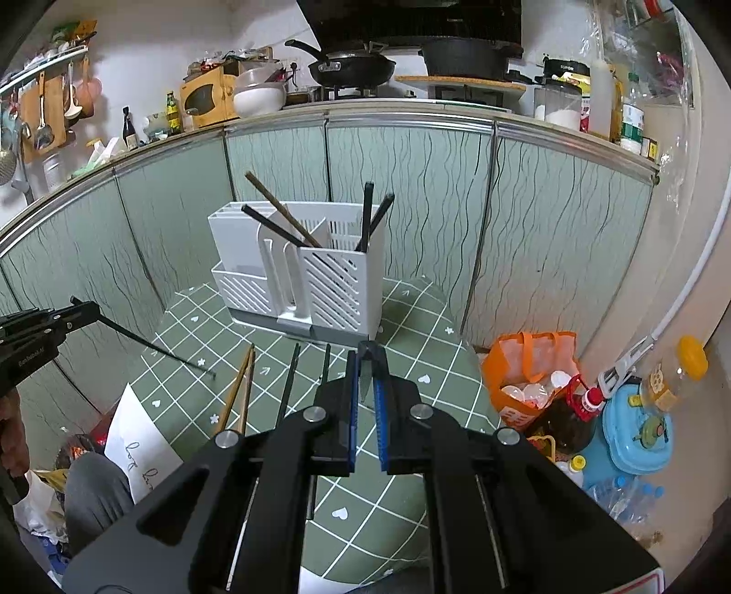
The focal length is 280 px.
Between the spot at pixel <521, 119> and the spot at pixel <584, 283>, the one that lies farther from the camera is the spot at pixel <584, 283>.
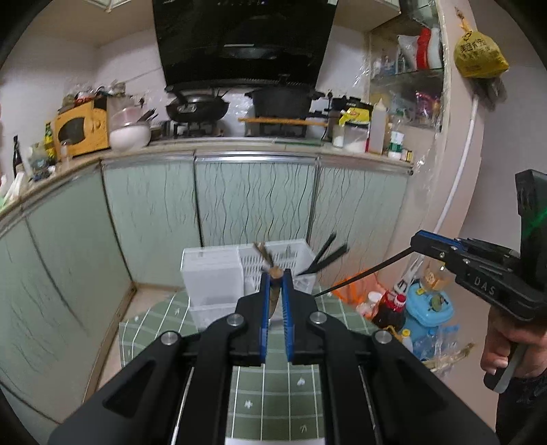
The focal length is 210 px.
Between the spot at pixel <352, 76> and the spot at pixel <256, 152>, the one that lies farther from the camera is the spot at pixel <352, 76>.
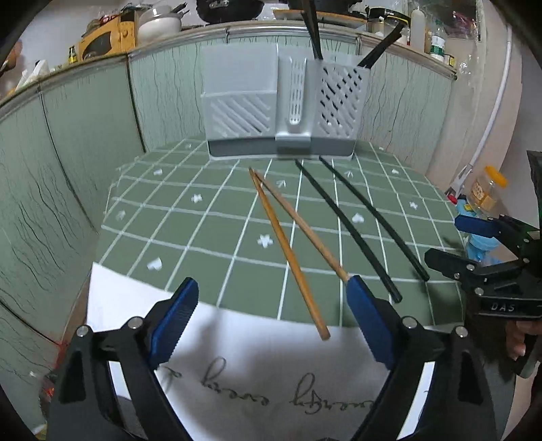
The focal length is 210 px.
Between the spot at pixel <107, 242> and the spot at pixel <260, 166>, the one that lies farther from the camera is the spot at pixel <260, 166>.
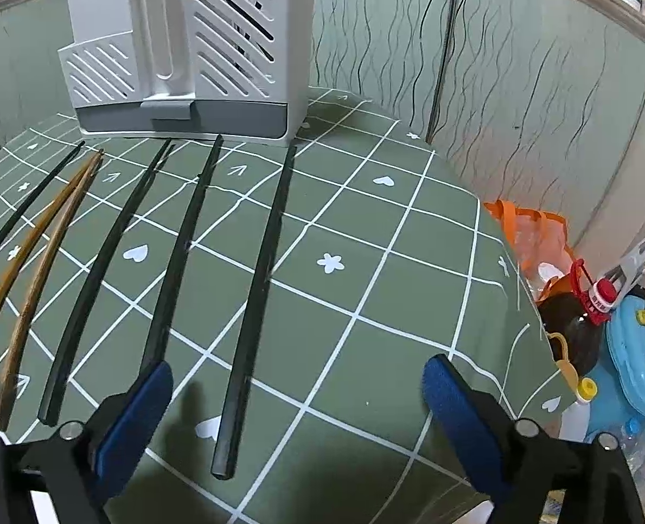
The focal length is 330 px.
Between the spot at pixel <251, 339> and the spot at pixel <127, 435>, the one that lies farther from the camera is the spot at pixel <251, 339>.
